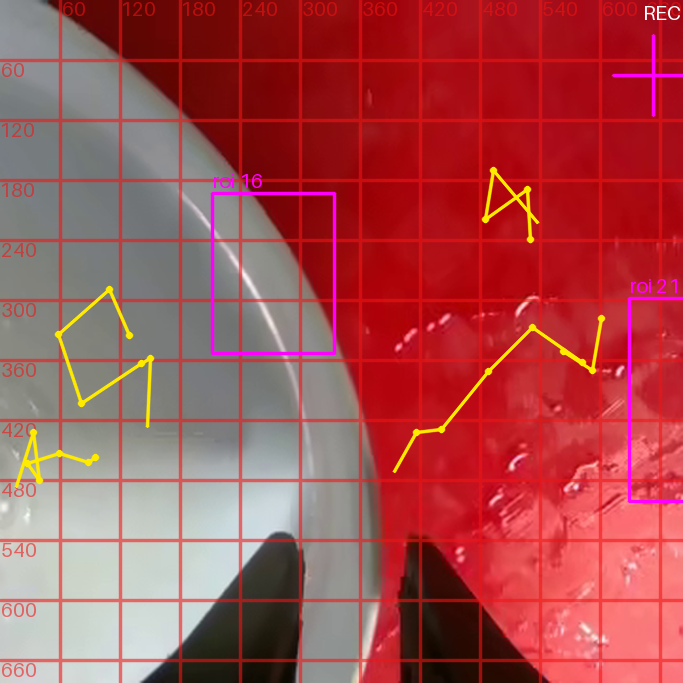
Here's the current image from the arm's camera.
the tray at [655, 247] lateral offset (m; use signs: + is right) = 0.052
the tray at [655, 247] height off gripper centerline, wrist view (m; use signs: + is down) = -0.042
